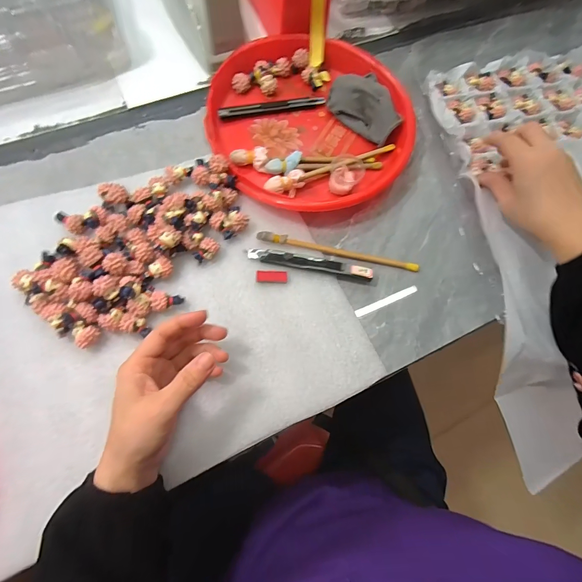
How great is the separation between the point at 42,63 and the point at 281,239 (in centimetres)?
36.2

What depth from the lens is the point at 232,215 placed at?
37.0cm

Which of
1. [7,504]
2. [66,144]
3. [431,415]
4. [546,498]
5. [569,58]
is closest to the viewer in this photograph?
[7,504]

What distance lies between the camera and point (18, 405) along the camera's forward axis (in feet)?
0.996

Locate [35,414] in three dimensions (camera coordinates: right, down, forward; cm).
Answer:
(-22.7, 10.9, 30.3)

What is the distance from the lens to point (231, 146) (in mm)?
413

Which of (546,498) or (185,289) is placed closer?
(185,289)

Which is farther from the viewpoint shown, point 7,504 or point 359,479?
point 359,479

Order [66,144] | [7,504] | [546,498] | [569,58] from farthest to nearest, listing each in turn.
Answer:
1. [546,498]
2. [569,58]
3. [66,144]
4. [7,504]

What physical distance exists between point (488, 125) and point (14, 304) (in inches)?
22.69

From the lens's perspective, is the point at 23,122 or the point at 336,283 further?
the point at 23,122

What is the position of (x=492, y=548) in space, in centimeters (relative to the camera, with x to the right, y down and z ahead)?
(11.8, 15.2, 20.1)

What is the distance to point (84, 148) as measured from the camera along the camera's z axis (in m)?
0.413

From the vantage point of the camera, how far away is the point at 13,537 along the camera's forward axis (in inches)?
11.00

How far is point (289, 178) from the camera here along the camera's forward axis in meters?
0.384

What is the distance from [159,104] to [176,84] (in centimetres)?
3.9

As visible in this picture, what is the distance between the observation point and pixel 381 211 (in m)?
0.411

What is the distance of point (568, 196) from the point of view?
0.313 meters

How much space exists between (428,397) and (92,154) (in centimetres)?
106.5

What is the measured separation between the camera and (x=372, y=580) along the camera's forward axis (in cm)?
20.3

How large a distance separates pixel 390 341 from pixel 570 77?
0.456m

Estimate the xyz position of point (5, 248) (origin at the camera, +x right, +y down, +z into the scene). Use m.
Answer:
(-0.298, -0.045, 0.356)

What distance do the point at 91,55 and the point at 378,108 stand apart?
0.364 metres
